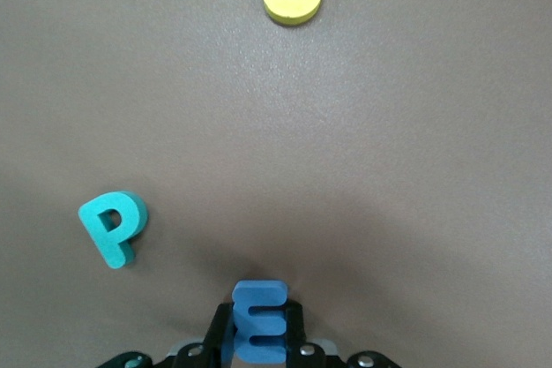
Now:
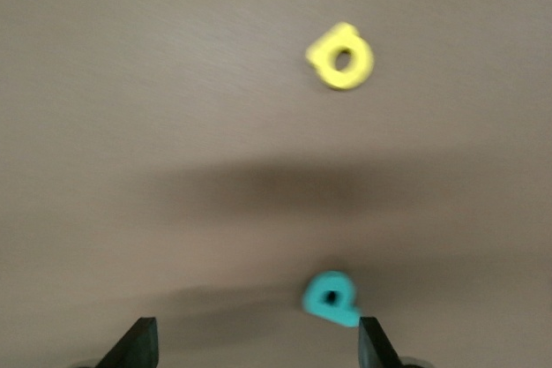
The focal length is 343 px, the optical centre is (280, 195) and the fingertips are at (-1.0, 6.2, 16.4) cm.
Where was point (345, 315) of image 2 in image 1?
[113, 249]
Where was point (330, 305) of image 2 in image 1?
[104, 223]
